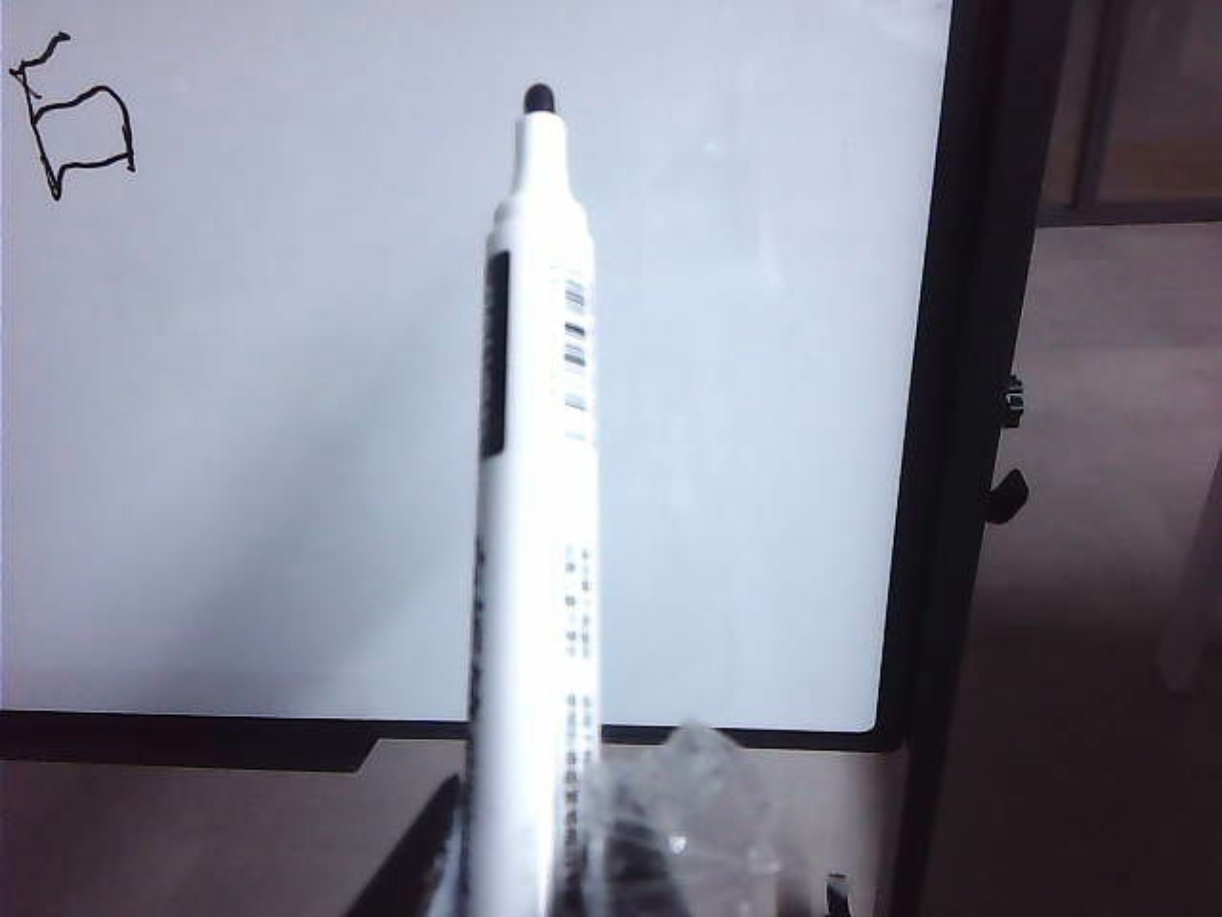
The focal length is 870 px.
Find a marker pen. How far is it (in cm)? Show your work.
Position in the image: (537, 499)
Edges: (480, 499), (601, 505)
Span in pixels = √((601 - 480)² + (505 - 499)²) = 121 px
Actual span ≈ 1.5 cm
Distance = focal length · actual span / span in pixels = 870 · 1.5 / 121 = 10.8 cm
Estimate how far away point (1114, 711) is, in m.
1.328
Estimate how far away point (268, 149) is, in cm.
36.1
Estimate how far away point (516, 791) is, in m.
0.089
